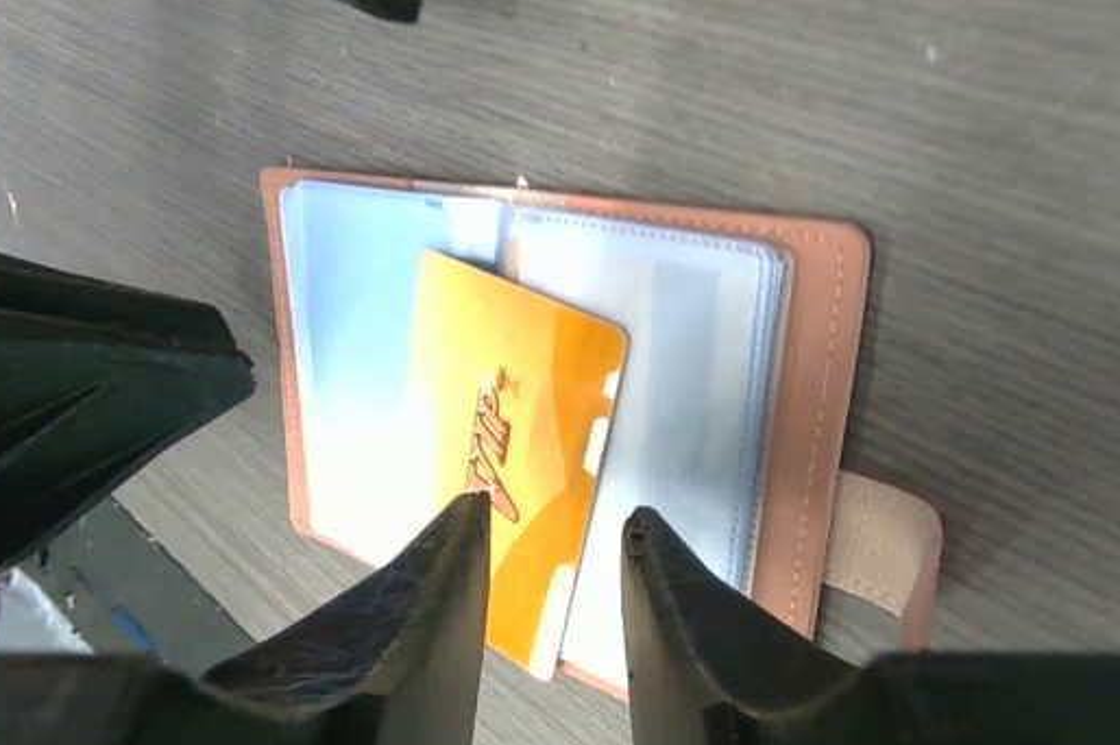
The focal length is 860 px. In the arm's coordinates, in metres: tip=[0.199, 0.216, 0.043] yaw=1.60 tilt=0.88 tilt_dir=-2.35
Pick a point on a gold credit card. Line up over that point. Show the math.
Gold credit card: pixel (513, 371)
Spot straight below the gripper: (628, 483)
Offset right in the image ~ -0.025 m
Offset up in the image ~ 0.019 m
Image right, in the arm's axes = (cos(yaw), sin(yaw)) = (cos(1.60), sin(1.60)) = (-0.029, 1.000)
Image up, in the arm's axes = (-sin(yaw), cos(yaw)) = (-1.000, -0.029)
Move = offset right * image right + offset up * image up = -0.025 * (-0.029, 1.000) + 0.019 * (-1.000, -0.029) = (-0.018, -0.026) m
Goal = tip + move = (0.199, 0.216) + (-0.018, -0.026) = (0.181, 0.190) m
Distance to move = sqrt((-0.018)**2 + (-0.026)**2) = 0.032 m
Lined up to begin with (within 0.02 m)? 0.032 >= 0.02, so no
